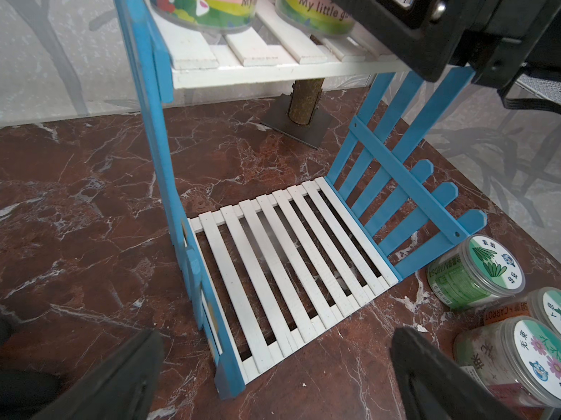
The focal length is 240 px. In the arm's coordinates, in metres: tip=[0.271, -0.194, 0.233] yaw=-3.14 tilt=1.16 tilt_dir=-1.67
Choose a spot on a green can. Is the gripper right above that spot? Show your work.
Green can: at (476, 275)
Spot straight below the gripper: (232, 387)
Error right in the image ≈ 0.310 m
Error up in the image ≈ 0.116 m
Image right, in the arm's axes = (cos(yaw), sin(yaw)) = (cos(-3.14), sin(-3.14)) = (-1.000, -0.002)
Image up, in the arm's axes = (-sin(yaw), cos(yaw)) = (0.002, -1.000)
Move = error right × image right + error up × image up = 0.310 × (-1.000, -0.002) + 0.116 × (0.002, -1.000) = (-0.310, -0.117) m
New position = tip + move = (0.271, -0.194) + (-0.310, -0.117) = (-0.039, -0.311) m
Distance to move = √((-0.310)² + (-0.117)²) = 0.331 m
Lined up (within 0.02 m)? 0.331 ≥ 0.02, so no
